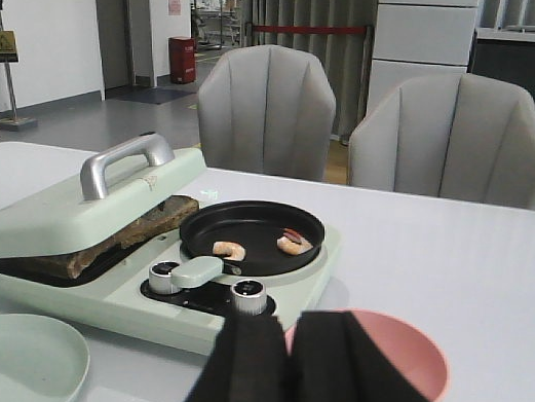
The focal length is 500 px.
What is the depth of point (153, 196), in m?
0.539
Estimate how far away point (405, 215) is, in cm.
83.4
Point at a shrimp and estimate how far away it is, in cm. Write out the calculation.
Pixel: (233, 251)
Opposite edges: (213, 251), (244, 251)
Size in the image = 244 − 213 = 31 px
Real size ≈ 3.5 cm
Distance from the camera = focal length × real size / size in the image = 500 × 3.5 / 31 = 56.5 cm
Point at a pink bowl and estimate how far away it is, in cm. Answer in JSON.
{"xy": [405, 345], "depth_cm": 44.4}
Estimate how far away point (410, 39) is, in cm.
309.0
